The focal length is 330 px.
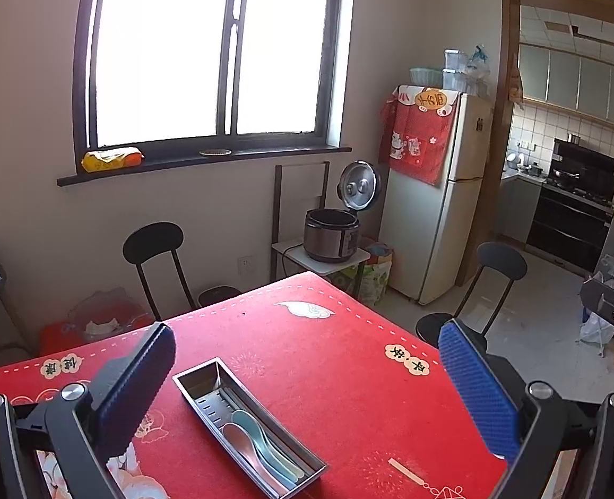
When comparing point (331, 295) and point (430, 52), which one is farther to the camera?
point (430, 52)

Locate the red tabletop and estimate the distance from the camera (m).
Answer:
(350, 386), 0.580 m

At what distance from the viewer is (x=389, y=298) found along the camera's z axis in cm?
218.5

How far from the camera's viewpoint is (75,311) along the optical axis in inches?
43.13

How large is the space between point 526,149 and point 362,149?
2669 millimetres

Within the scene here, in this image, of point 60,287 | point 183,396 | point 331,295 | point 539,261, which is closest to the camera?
point 183,396

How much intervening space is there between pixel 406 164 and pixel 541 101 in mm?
2411

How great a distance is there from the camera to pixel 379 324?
0.755m

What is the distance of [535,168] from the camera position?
307.2 cm

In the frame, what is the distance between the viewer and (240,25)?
127.5cm

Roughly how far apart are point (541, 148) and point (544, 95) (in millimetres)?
683

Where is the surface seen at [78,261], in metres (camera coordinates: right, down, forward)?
(-0.934, 0.066, 1.105)

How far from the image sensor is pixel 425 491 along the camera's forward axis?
374 millimetres

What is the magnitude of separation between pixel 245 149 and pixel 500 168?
178.8 cm

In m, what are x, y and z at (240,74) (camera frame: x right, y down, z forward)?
(-0.328, -0.858, 1.420)

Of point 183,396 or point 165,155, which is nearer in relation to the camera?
point 183,396

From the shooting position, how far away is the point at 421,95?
5.591ft

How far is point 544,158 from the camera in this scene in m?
3.039
